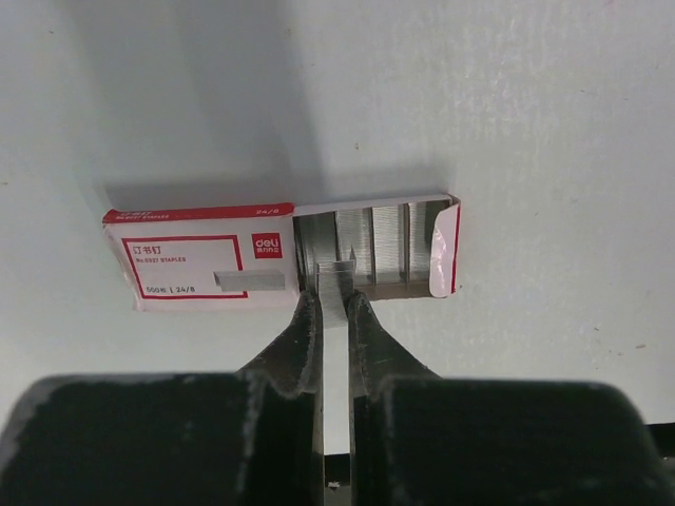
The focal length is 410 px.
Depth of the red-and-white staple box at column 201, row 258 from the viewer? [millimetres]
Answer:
155 mm.
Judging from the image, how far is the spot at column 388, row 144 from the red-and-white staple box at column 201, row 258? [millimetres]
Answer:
80 mm.
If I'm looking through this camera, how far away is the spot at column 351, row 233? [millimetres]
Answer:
156 mm.
